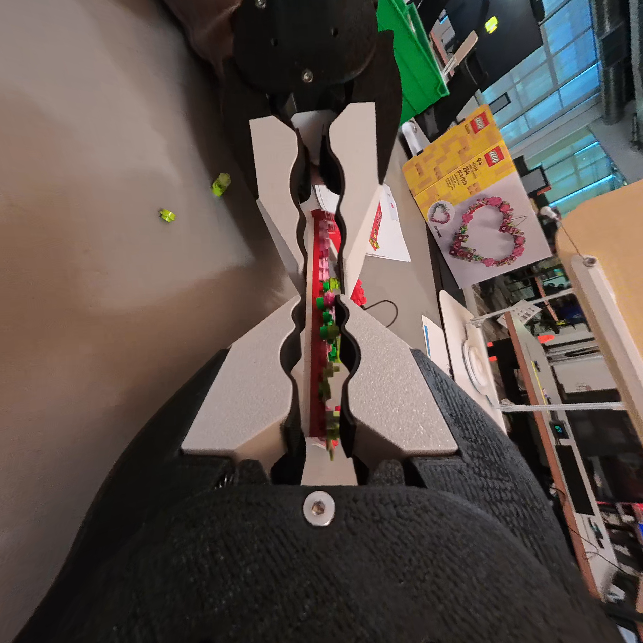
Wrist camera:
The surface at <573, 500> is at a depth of 43.9 in.
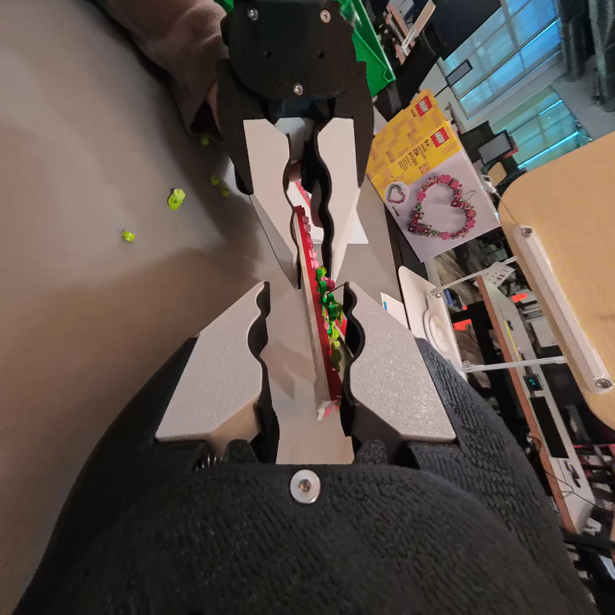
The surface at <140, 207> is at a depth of 7.1 in.
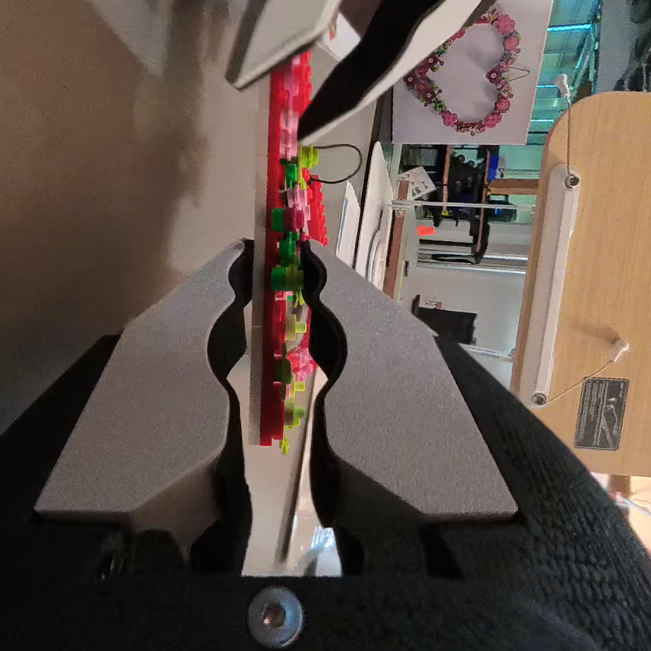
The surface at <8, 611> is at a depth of 2.1 in.
